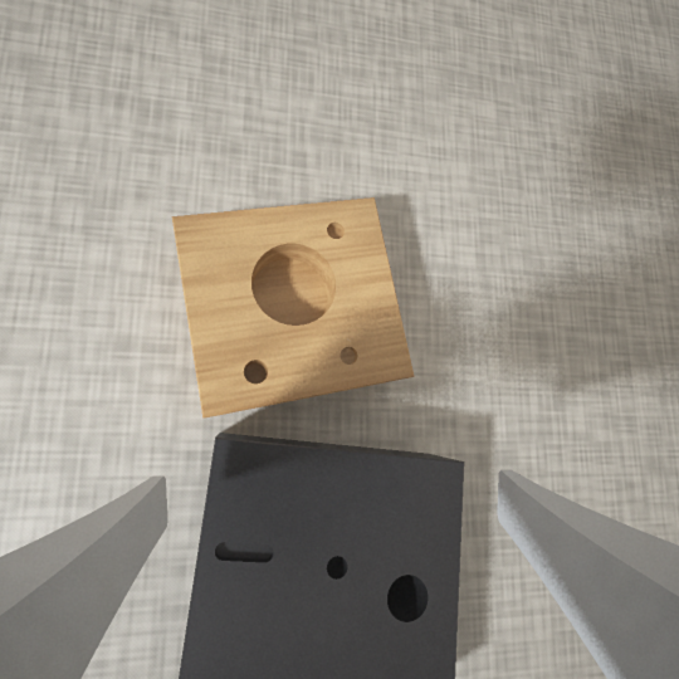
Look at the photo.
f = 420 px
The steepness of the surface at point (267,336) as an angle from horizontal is 0 degrees.
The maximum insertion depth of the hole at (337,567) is 1 cm.
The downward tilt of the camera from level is 74 degrees.
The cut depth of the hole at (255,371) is 1 cm.
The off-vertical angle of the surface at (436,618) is 90 degrees.
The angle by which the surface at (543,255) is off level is 0 degrees.
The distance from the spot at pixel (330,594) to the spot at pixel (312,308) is 10 cm.
